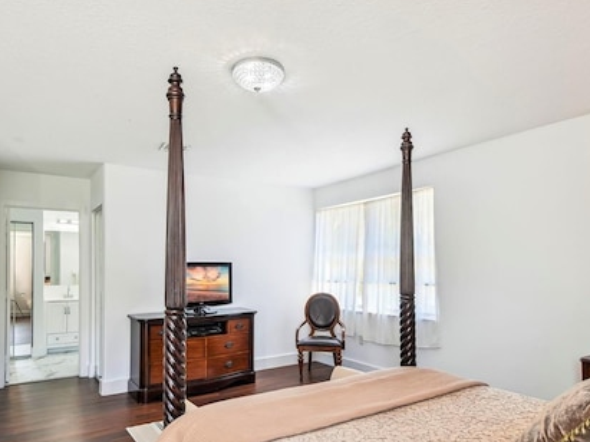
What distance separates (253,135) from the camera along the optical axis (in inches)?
139

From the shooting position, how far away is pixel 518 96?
2.93m

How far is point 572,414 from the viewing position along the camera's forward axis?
113cm

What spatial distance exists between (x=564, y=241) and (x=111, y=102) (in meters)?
3.58

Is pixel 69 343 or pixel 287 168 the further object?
pixel 69 343

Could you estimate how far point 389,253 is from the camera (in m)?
4.78

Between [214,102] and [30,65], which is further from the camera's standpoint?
[214,102]

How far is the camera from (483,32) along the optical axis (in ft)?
6.94

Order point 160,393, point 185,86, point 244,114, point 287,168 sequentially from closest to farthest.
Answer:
point 185,86 < point 244,114 < point 160,393 < point 287,168

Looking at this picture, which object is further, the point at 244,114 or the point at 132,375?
the point at 132,375

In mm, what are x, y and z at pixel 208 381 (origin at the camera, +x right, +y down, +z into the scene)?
(-956, 1764, 4236)

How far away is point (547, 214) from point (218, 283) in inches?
134

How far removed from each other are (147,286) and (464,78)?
365 centimetres

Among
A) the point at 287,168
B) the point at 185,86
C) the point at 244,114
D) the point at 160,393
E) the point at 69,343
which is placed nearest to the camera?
the point at 185,86

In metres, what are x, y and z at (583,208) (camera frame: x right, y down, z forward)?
(2.19, -0.08, 3.30)

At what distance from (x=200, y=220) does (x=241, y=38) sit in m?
3.15

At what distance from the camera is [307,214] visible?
5.96 metres

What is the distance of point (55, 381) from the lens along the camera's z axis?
4.53m

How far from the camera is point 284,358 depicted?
5.46 m

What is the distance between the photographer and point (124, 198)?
4362 millimetres

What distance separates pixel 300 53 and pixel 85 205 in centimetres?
390

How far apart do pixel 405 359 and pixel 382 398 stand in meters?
0.83

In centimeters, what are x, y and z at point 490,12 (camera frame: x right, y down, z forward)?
(86, -92, 196)
